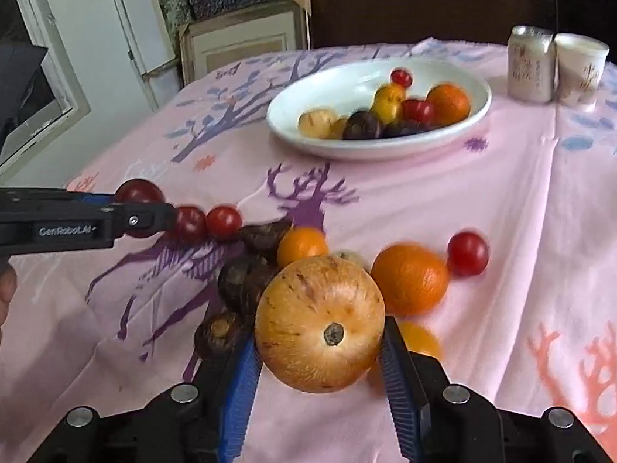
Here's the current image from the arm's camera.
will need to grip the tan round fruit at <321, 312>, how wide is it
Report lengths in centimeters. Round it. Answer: 4 cm or so.
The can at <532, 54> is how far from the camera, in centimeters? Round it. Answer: Roughly 33 cm from the viewpoint.
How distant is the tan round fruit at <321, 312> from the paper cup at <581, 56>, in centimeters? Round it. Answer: About 42 cm.
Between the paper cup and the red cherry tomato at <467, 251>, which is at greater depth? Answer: The paper cup, it's more distant.
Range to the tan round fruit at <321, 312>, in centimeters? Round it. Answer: 10 cm.
